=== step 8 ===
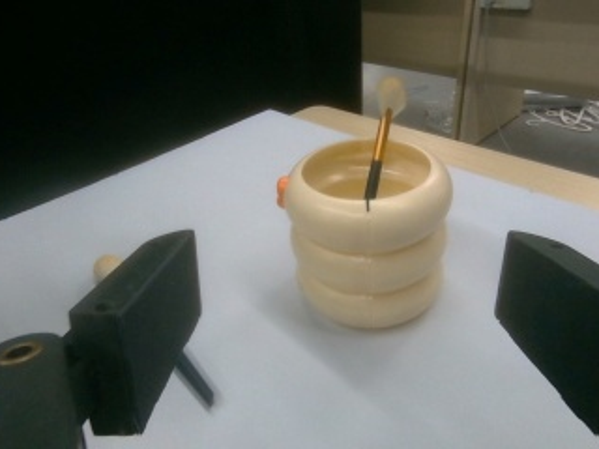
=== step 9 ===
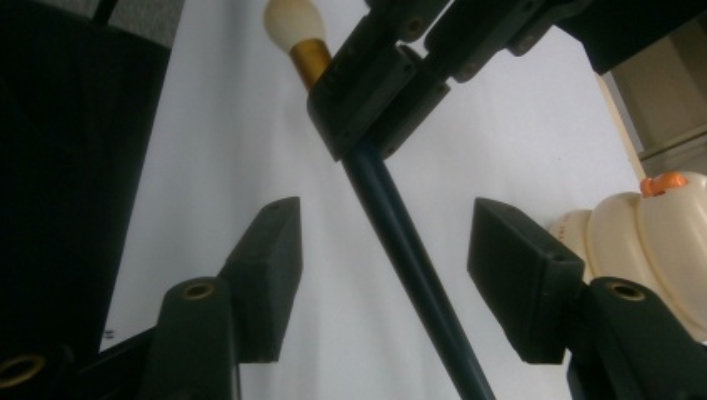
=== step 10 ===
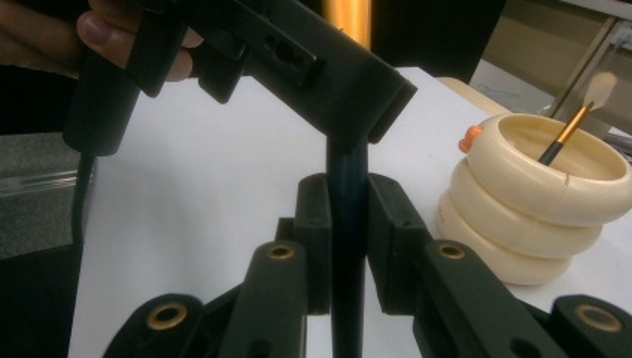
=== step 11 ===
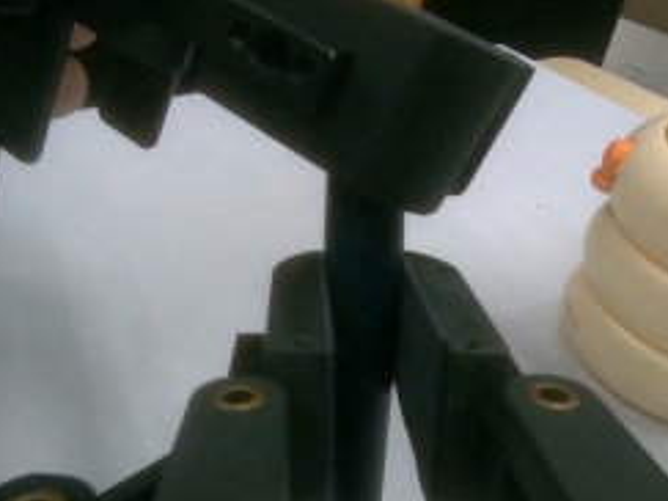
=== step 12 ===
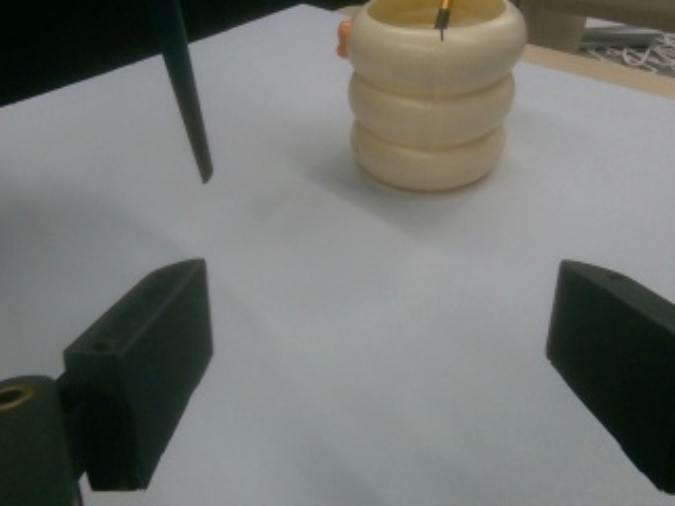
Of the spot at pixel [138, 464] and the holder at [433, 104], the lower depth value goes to the spot at pixel [138, 464].
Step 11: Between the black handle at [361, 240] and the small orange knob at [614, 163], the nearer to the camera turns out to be the black handle.
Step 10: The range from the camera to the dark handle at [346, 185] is 8.4 centimetres.
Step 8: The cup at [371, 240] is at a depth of 21.7 centimetres.
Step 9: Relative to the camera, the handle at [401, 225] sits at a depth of 11.0 centimetres.
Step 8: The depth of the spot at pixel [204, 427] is 22.8 centimetres.
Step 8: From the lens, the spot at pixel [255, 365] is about 25.7 centimetres away.
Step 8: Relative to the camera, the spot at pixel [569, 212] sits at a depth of 34.2 centimetres.
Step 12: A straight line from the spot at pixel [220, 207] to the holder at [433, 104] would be 14.7 centimetres long.
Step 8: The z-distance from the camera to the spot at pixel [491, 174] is 44.2 centimetres.
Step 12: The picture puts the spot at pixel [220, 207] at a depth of 29.9 centimetres.
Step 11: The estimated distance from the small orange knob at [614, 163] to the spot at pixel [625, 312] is 5.6 centimetres.
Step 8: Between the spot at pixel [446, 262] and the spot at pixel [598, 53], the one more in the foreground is the spot at pixel [446, 262].
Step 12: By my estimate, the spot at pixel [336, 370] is 20.7 centimetres from the camera.
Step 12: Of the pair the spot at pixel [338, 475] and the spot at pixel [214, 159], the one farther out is the spot at pixel [214, 159].
